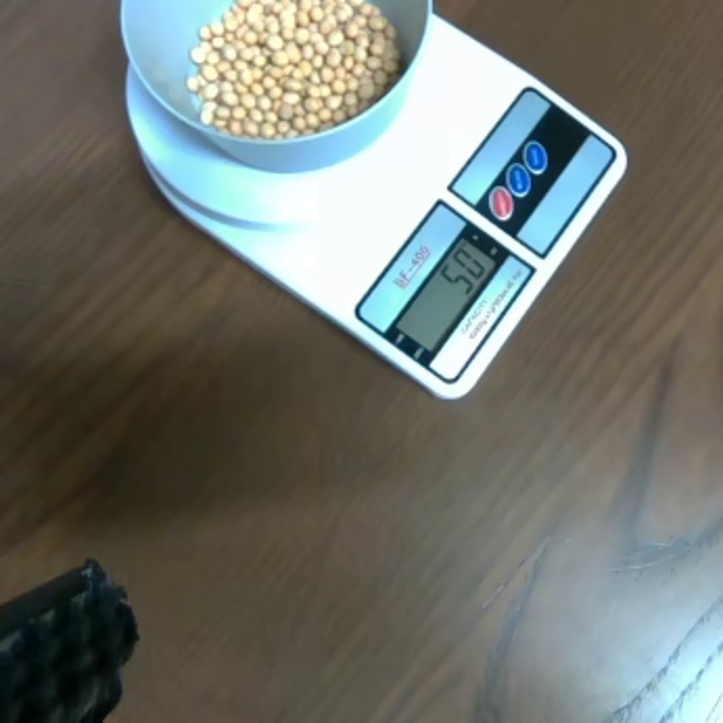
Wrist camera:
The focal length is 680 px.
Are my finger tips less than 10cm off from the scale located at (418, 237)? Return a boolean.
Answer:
false
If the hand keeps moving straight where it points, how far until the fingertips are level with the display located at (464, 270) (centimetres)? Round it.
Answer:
approximately 23cm
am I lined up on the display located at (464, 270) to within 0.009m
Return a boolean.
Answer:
false
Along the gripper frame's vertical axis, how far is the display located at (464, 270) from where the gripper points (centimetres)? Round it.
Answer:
2cm down
